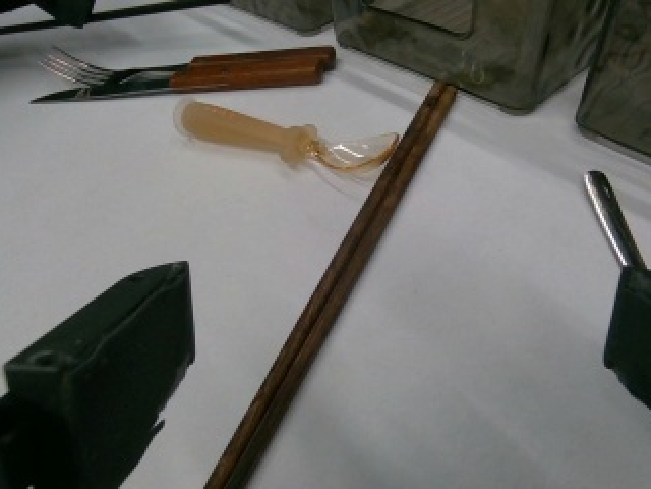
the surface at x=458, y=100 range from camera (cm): 23.1
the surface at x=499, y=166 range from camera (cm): 19.3
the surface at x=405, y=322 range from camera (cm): 15.0
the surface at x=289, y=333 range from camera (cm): 15.6
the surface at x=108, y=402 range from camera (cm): 6.3
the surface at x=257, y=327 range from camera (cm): 16.1
